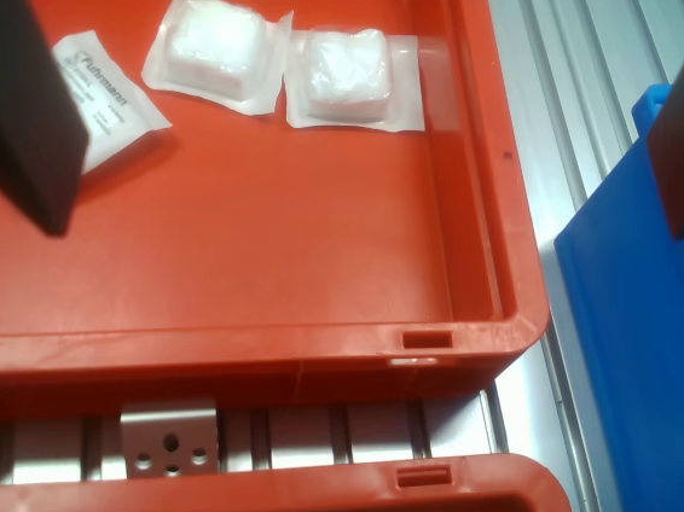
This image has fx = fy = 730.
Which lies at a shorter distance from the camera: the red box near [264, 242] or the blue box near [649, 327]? the blue box
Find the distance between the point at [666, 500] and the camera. 33.4 centimetres
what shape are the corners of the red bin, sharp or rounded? The red bin's corners are rounded.
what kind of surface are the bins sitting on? Ribbed silvery metal surface
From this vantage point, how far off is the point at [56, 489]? 27.2 centimetres
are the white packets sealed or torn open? They look sealed.
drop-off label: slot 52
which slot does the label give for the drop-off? The label gives slot 52.
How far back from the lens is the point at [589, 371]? 39.8 centimetres
